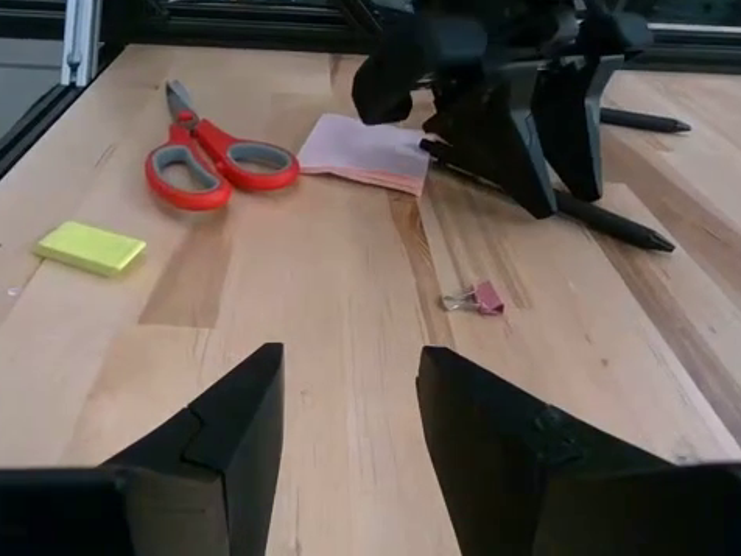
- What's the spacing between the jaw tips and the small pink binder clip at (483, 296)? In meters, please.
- 0.123 meters
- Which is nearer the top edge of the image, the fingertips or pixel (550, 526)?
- the fingertips
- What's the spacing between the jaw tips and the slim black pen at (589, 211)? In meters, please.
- 0.214 meters
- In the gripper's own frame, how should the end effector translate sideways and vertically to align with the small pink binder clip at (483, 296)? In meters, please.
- right 0.063 meters and down 0.028 meters
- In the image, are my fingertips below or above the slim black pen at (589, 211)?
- below
